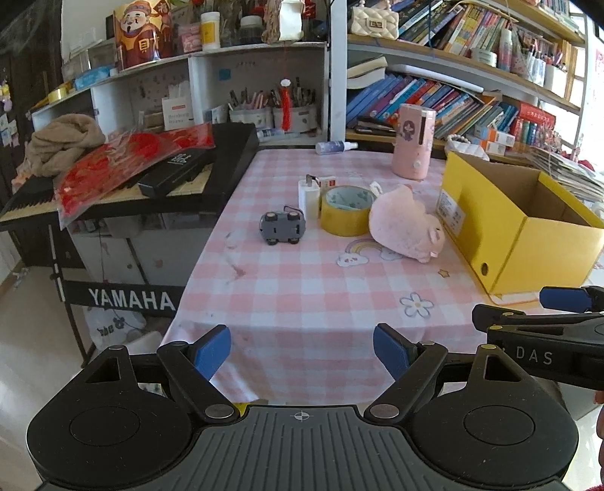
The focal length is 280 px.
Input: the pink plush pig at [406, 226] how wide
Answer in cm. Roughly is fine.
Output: roughly 10 centimeters
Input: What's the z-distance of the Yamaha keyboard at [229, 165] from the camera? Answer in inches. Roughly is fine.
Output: I'd say 22 inches.
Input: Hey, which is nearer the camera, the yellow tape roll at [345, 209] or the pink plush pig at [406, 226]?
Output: The nearer one is the pink plush pig.
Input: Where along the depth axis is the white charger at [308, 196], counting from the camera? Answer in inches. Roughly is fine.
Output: It's about 16 inches away.
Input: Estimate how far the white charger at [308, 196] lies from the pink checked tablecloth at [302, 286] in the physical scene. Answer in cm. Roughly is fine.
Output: Somewhere around 15 centimeters.
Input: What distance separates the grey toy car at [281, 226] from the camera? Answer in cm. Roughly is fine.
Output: That's 37 centimeters.
